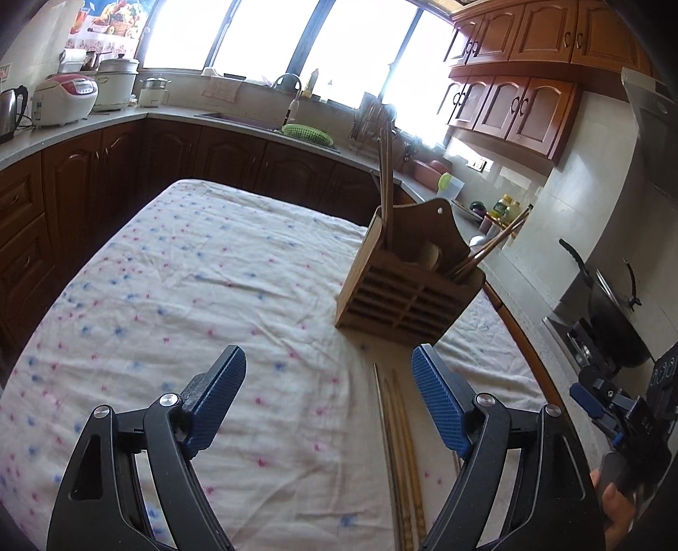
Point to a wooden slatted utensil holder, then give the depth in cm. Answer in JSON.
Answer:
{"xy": [407, 288], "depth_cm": 28.2}

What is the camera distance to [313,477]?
164 mm

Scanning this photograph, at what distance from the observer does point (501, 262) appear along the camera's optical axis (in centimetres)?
76.9

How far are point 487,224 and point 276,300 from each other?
1.128 m

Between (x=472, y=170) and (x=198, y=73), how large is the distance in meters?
2.087

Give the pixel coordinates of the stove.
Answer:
(580, 343)

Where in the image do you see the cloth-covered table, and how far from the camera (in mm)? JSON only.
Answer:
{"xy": [191, 276], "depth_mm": 291}

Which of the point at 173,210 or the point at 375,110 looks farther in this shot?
the point at 375,110

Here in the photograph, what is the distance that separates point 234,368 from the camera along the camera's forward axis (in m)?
0.097

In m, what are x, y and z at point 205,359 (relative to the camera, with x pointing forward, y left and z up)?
(0.216, 0.111, -0.075)

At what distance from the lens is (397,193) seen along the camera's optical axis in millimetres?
1278

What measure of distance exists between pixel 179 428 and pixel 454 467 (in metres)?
0.277

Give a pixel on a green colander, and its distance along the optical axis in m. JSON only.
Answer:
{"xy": [307, 134], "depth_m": 1.209}

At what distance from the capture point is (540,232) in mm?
727

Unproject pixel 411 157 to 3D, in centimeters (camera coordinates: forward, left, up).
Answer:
(155.8, -57.4, 81.4)

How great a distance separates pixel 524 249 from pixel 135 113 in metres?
1.860

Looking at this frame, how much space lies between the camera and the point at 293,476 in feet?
0.525

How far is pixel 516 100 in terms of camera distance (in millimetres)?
775

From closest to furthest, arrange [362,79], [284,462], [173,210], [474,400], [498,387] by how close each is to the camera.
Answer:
[474,400]
[284,462]
[498,387]
[173,210]
[362,79]

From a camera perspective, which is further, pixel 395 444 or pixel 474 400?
pixel 395 444

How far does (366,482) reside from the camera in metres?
0.171
